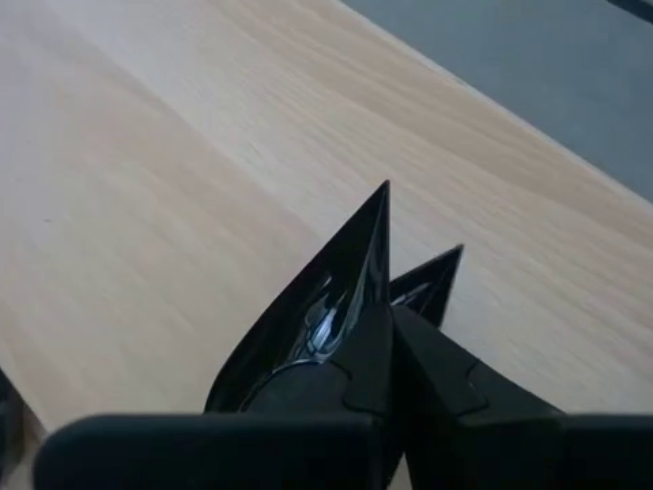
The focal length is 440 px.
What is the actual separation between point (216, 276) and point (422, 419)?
103 millimetres

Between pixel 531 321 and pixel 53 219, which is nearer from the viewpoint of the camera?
pixel 531 321

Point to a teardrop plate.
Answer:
(319, 320)

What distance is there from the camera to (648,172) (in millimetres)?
1147

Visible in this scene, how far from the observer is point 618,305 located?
14.1cm

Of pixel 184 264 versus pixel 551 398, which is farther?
pixel 184 264

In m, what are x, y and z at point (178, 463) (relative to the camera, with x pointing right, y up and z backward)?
(-0.012, -0.018, -0.036)

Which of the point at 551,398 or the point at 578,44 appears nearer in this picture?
the point at 551,398

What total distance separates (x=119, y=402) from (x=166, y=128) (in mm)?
106

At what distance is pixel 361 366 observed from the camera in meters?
0.072

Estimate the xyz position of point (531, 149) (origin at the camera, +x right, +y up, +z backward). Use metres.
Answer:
(0.078, 0.037, -0.164)

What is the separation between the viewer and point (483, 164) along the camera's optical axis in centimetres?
16.4

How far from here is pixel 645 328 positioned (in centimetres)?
13.8

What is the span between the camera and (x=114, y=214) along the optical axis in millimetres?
172

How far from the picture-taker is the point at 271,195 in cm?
16.8

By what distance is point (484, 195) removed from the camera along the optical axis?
0.523 feet

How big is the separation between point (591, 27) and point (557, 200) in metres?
1.504

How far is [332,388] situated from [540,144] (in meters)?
0.141
